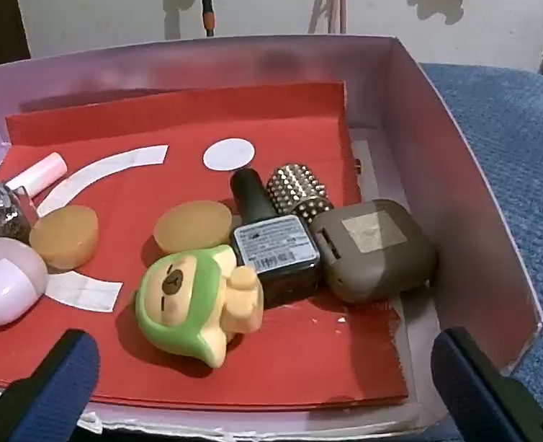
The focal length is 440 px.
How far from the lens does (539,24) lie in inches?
46.60

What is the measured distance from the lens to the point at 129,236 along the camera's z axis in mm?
225

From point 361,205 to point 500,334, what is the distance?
0.10 m

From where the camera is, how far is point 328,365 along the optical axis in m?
0.16

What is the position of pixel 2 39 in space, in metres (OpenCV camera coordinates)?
(-0.866, -0.582, 1.145)

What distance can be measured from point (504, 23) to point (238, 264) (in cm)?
144.4

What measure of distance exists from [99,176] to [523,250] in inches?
10.01

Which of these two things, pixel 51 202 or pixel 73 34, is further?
pixel 73 34

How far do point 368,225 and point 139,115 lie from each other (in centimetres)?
18.6

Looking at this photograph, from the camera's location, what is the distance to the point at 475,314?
0.13 metres

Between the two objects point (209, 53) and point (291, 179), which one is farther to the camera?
point (209, 53)

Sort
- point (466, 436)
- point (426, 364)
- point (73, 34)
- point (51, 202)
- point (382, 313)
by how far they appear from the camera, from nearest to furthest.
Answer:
point (466, 436) → point (426, 364) → point (382, 313) → point (51, 202) → point (73, 34)

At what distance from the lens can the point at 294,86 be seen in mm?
281

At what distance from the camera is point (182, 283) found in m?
0.15

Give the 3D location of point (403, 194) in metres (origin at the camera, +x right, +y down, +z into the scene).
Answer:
(0.073, -0.014, 0.237)

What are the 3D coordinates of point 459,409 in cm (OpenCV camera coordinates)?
(4.4, 4.4, 8.9)

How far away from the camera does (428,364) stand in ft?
0.51

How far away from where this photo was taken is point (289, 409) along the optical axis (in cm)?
14.7

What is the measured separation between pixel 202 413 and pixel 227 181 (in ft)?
0.47

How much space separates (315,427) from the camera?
0.14 m

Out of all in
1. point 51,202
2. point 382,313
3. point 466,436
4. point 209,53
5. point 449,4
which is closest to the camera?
point 466,436

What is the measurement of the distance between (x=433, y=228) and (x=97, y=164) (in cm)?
21.3

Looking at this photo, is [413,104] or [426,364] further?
[413,104]
